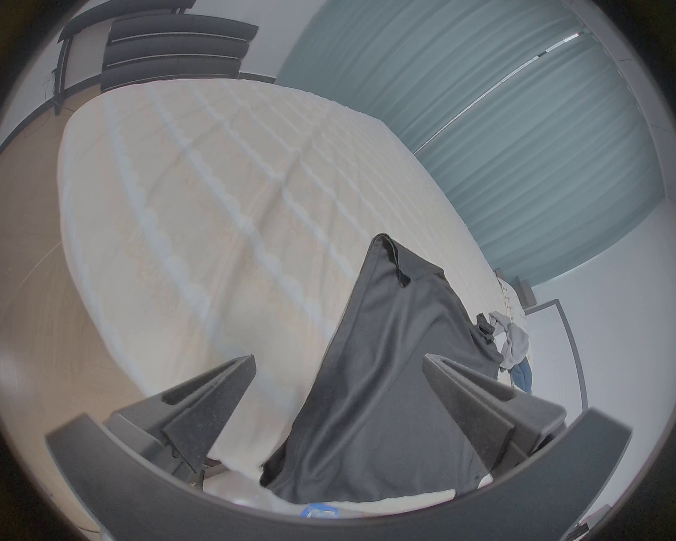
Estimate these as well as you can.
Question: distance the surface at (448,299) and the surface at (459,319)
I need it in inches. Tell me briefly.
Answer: Around 2.5 inches.

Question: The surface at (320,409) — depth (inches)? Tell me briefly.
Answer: 5.1 inches, roughly.

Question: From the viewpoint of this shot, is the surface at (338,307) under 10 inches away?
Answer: yes

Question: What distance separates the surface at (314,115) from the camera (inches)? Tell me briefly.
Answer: The camera is 15.0 inches from the surface at (314,115).

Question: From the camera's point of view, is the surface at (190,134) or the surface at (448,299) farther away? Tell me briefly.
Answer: Probably the surface at (448,299).

